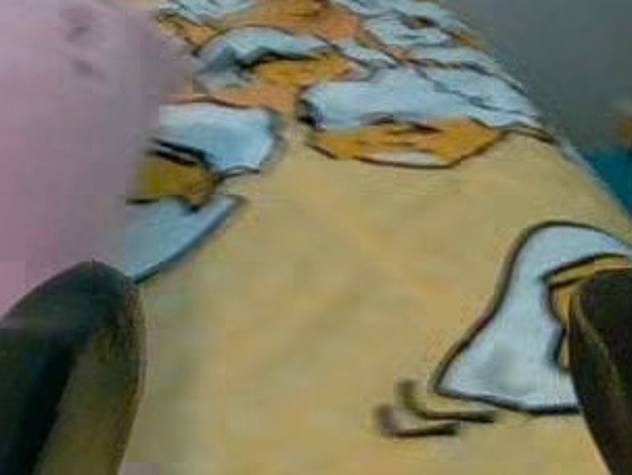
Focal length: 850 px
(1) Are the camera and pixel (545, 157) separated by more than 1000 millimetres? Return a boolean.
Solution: False
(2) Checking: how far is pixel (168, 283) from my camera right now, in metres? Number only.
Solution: 0.382
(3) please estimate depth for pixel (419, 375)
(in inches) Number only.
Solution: 13.3
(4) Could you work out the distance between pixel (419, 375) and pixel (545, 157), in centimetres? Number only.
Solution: 27.1
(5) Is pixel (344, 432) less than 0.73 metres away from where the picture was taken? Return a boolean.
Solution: True
